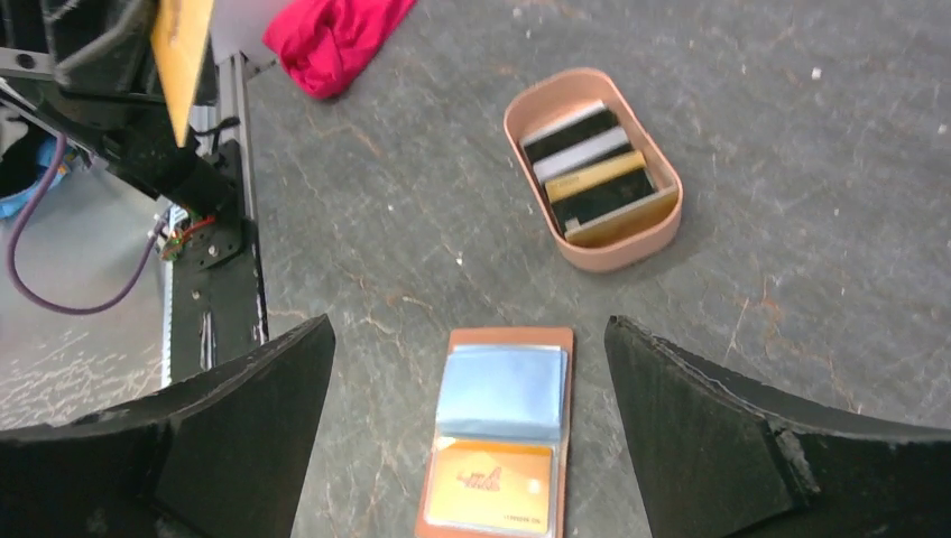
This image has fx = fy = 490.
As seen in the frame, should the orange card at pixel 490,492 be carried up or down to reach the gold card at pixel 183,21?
up
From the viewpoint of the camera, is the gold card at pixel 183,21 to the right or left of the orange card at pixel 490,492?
left
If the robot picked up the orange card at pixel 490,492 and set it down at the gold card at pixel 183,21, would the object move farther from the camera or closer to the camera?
closer
